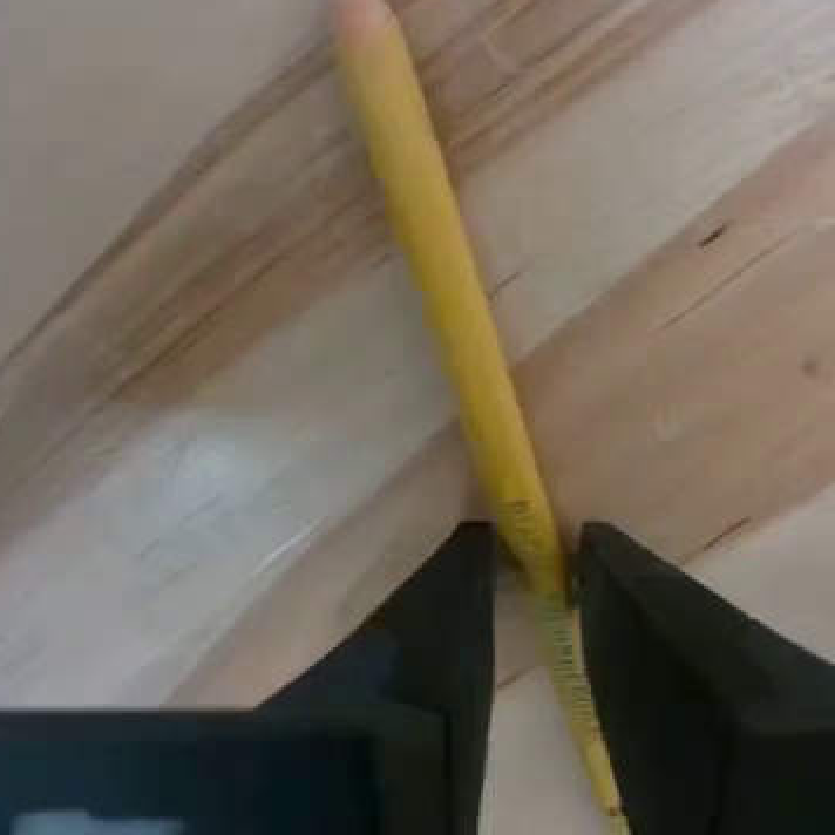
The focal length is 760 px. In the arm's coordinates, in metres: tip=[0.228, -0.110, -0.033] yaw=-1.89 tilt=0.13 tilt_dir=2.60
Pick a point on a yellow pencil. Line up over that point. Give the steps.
Yellow pencil: pixel (383, 87)
Spot straight below the gripper: (536, 552)
Gap right in the image ~ -0.018 m
Gap up in the image ~ 0.063 m
Image right, in the arm's axes = (cos(yaw), sin(yaw)) = (cos(-1.89), sin(-1.89)) = (-0.314, -0.949)
Image up, in the arm's axes = (-sin(yaw), cos(yaw)) = (0.949, -0.314)
Move = gap right * image right + gap up * image up = -0.018 * (-0.314, -0.949) + 0.063 * (0.949, -0.314) = (0.065, -0.003) m
Goal = tip + move = (0.228, -0.110) + (0.065, -0.003) = (0.293, -0.113) m
Length of the move = sqrt(0.065**2 + (-0.003)**2) = 0.065 m
Lined up to begin with (within 0.02 m)? 0.065 >= 0.02, so no
